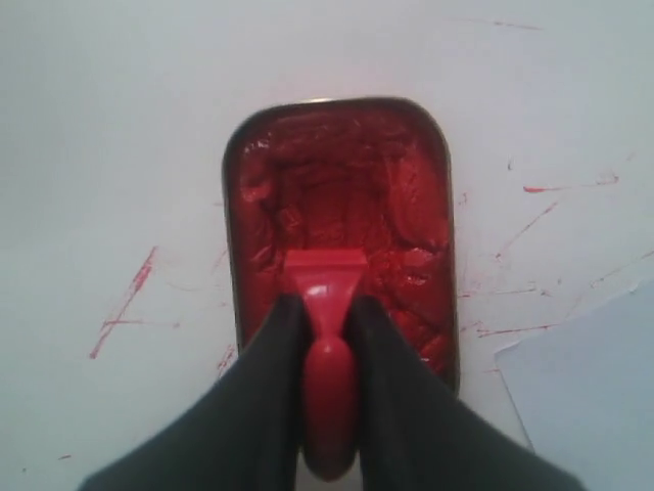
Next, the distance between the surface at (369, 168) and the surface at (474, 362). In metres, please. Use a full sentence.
The segment joining the surface at (369, 168) and the surface at (474, 362) has a length of 0.099 m.
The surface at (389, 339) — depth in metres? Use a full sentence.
The distance between the lens and the surface at (389, 339) is 0.096 m.
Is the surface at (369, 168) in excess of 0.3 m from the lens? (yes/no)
No
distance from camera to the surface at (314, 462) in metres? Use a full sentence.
The distance from the camera to the surface at (314, 462) comes out to 0.107 m.
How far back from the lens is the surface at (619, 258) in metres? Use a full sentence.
From where the picture was taken, the surface at (619, 258) is about 0.219 m away.
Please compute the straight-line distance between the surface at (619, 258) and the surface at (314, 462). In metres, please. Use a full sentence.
From the surface at (619, 258) to the surface at (314, 462) it is 0.175 m.
